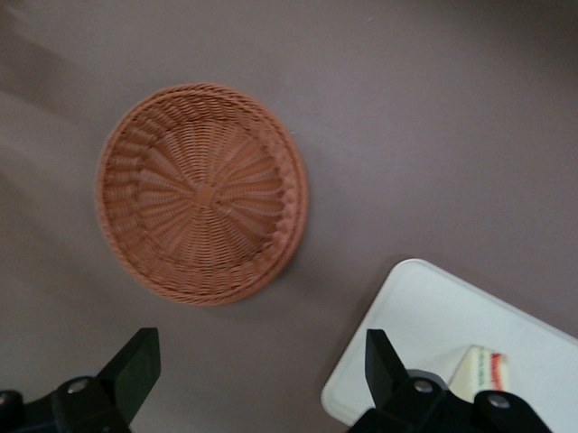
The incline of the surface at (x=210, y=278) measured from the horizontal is 52 deg.
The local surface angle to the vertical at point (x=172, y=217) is 89 deg.
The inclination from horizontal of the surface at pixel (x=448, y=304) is 1 deg.
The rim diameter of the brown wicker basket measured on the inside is 10.8 inches.
